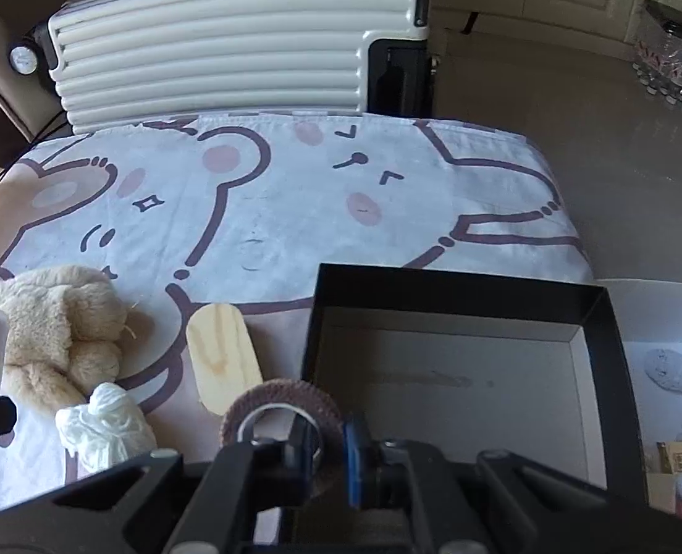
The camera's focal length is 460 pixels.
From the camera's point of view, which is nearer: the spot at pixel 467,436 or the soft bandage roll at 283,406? The soft bandage roll at 283,406.
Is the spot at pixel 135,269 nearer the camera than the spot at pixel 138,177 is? Yes.
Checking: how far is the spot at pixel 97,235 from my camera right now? 16.6 inches.
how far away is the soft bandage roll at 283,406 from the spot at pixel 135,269 12.2 inches.
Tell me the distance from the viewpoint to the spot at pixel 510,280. 11.3 inches.
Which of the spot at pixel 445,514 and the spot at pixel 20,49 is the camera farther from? The spot at pixel 20,49.
